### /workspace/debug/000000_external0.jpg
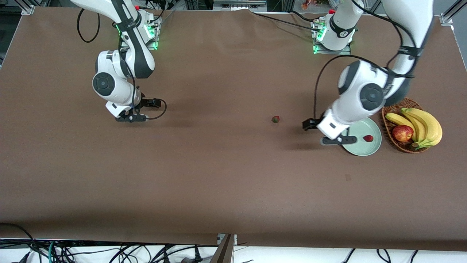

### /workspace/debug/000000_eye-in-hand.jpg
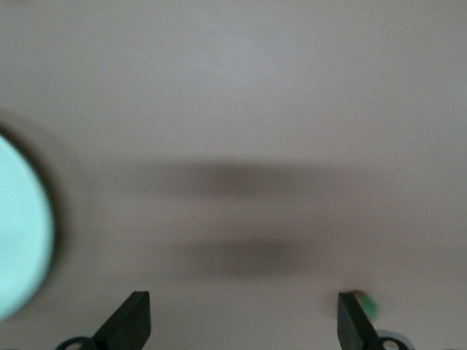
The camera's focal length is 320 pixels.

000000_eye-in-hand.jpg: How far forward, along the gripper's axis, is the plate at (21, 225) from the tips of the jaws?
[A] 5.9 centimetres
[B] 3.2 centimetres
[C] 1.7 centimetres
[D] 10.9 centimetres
D
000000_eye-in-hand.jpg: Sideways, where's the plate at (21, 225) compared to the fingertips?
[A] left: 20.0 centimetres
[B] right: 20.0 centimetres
A
